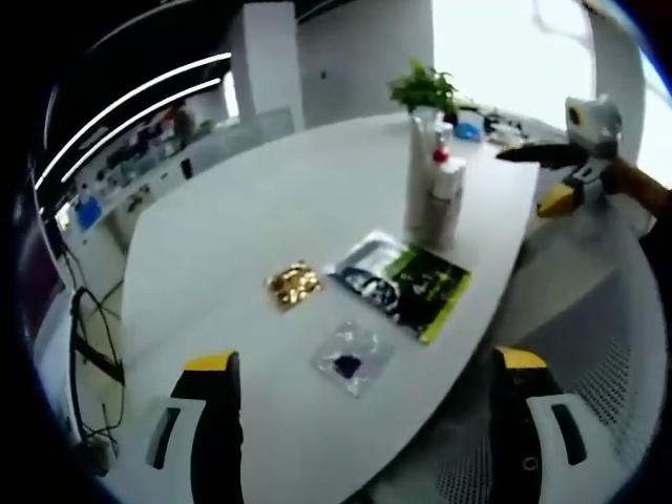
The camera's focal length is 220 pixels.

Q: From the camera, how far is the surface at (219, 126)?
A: Approx. 351.0 centimetres.
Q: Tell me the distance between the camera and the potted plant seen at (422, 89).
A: Approx. 79.2 centimetres.
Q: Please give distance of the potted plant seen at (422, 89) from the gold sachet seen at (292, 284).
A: Approx. 104.4 centimetres.
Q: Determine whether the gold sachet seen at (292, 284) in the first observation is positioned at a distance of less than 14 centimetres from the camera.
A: No.
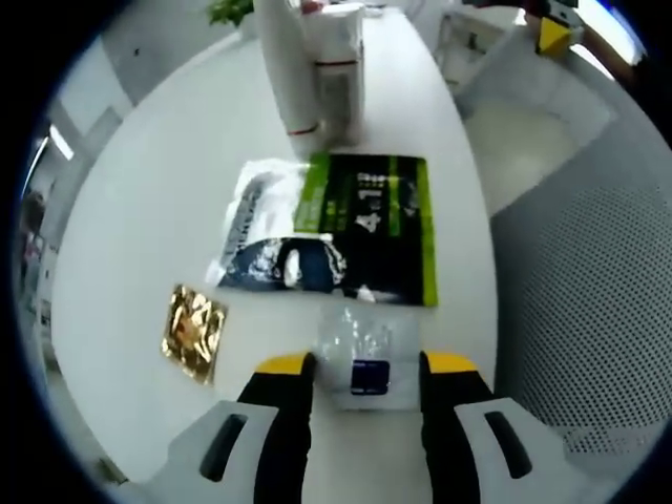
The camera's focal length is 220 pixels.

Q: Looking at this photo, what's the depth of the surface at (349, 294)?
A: Approx. 13.4 centimetres.
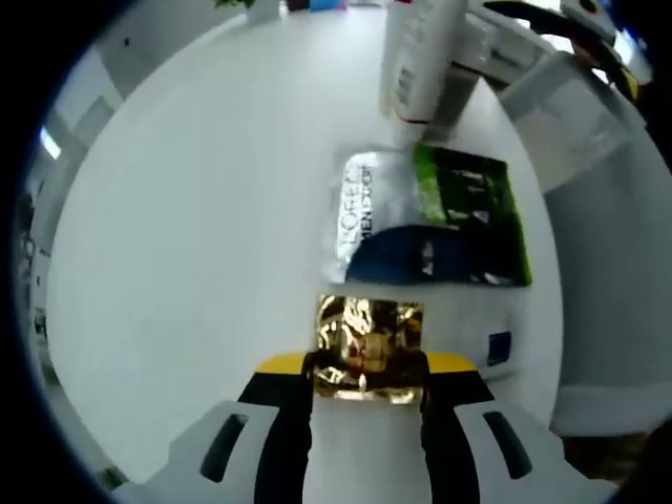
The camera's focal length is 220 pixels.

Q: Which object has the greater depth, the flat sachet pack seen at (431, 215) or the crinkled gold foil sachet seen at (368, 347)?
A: The flat sachet pack.
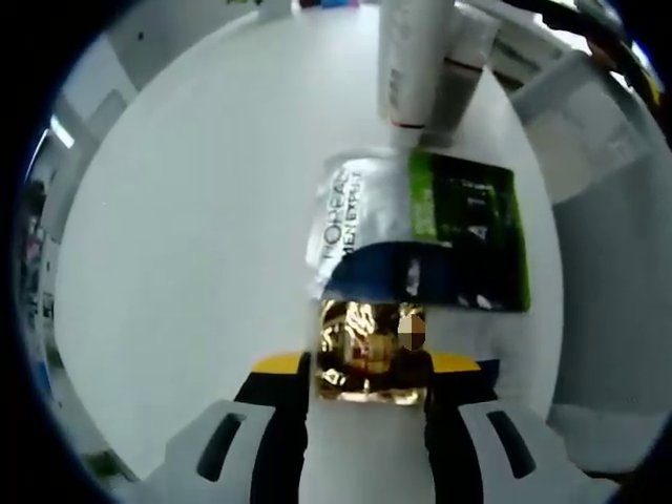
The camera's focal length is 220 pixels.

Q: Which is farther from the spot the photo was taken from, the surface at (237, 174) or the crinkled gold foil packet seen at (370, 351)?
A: The surface at (237, 174).
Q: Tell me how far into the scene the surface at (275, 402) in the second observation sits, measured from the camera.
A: Approx. 6.3 centimetres.
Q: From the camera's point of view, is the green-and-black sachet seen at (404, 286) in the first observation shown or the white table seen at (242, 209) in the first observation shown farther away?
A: The white table.
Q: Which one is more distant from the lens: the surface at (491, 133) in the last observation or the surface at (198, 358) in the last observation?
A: The surface at (491, 133) in the last observation.
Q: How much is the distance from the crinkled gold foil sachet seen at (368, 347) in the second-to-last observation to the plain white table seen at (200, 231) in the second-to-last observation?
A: Approx. 15.2 centimetres.
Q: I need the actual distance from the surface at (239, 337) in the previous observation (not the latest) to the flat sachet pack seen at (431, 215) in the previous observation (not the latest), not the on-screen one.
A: Approx. 15.3 centimetres.
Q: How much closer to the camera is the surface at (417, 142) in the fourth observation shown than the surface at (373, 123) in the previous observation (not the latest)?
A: 2.9 centimetres.
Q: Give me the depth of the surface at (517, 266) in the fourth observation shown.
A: Approx. 13.2 centimetres.
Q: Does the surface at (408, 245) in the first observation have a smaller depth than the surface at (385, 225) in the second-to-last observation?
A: No.
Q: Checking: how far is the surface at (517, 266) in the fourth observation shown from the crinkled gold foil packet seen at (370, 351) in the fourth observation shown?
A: Approx. 11.9 centimetres.
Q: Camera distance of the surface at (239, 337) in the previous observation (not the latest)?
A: Approx. 12.5 centimetres.
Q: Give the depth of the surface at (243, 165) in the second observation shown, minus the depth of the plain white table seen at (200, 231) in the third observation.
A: 3.3 centimetres.
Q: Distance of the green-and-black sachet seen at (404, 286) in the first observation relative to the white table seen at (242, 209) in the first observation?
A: Approx. 40.0 centimetres.
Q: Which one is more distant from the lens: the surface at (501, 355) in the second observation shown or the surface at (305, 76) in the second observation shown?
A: The surface at (501, 355) in the second observation shown.
